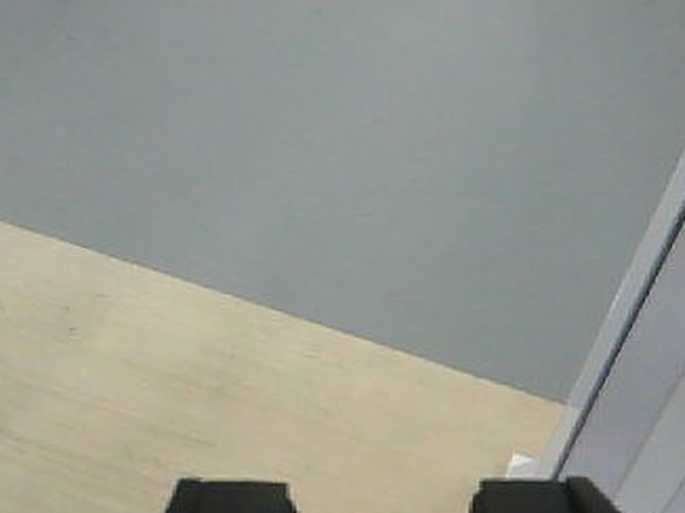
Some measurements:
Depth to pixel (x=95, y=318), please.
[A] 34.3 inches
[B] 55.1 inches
B
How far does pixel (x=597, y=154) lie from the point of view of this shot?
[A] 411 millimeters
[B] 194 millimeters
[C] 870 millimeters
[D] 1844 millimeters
D
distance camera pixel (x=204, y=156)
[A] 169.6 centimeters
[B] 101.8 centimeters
A
